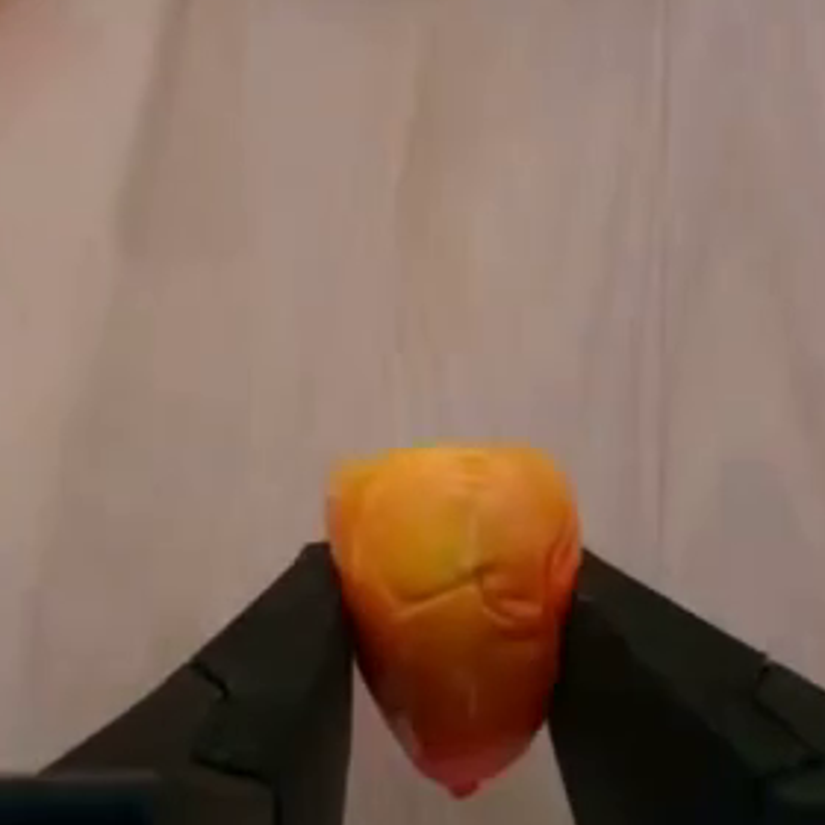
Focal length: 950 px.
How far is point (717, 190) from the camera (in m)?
0.167
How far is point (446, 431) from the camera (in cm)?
15.1
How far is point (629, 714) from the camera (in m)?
0.076
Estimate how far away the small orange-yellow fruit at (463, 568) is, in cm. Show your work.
Actual size ≈ 3.3 cm
Edge pixels: (431, 447), (514, 760)
Apparent size = √((514 - 431)² + (760 - 447)²) = 324 px
Depth = focal length · actual size / apparent size = 950 · 3.3 / 324 = 9.7 cm
